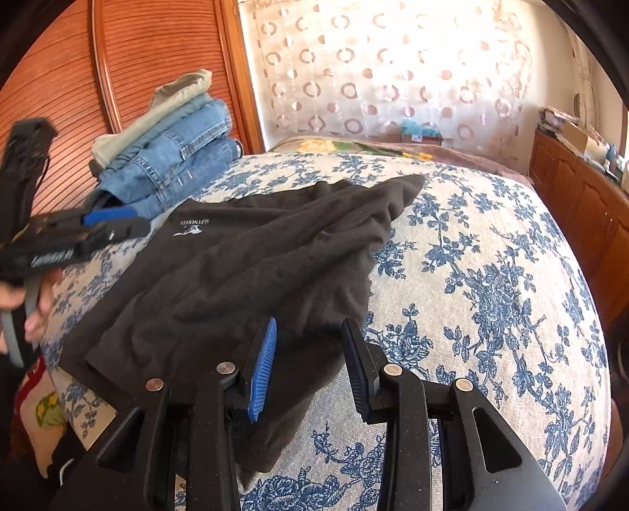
The camera depth at the spot at pixel (205, 438) is 46 mm.
The z-distance from the camera to the spot at pixel (465, 230) is 195 mm.
Along the camera's viewing axis, the floral bed at (491, 275) is 152 mm out.
